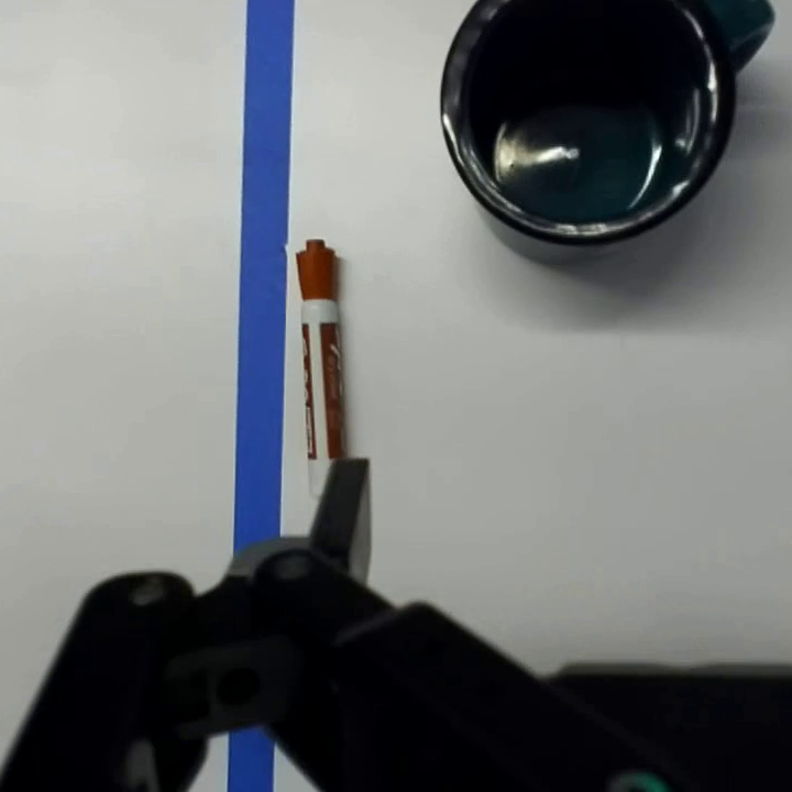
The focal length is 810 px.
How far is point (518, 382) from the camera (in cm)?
38.0
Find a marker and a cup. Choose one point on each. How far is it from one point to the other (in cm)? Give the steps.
Marker: at (317, 256), depth: about 38.2 cm
Cup: at (585, 80), depth: about 35.2 cm
Offset in the image plane: about 14.1 cm
Depth offset = 38.2 - 35.2 = 3.0 cm
Distance = sqrt(offset in the image plane^2 + depth offset^2) = sqrt(14.1^2 + 3.0^2) = 14.4 cm
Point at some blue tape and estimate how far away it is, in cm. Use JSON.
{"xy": [273, 67], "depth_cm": 39.0}
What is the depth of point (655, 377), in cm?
37.3
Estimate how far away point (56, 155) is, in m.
0.405
